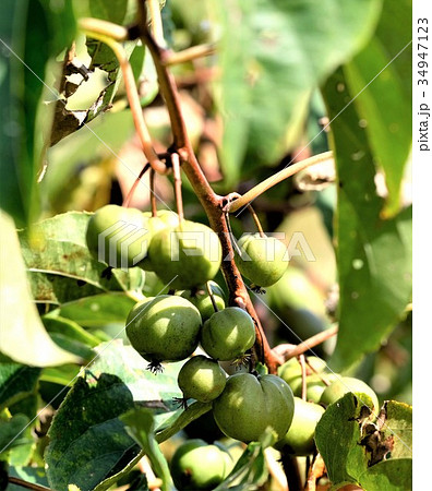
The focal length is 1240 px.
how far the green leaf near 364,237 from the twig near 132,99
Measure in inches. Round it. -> 3
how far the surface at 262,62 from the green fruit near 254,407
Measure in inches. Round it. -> 5
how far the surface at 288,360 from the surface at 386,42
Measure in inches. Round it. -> 6
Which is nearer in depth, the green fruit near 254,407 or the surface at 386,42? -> surface at 386,42
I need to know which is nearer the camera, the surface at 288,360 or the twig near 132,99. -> twig near 132,99
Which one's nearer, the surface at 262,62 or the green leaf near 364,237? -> surface at 262,62
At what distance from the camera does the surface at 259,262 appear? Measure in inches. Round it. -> 15
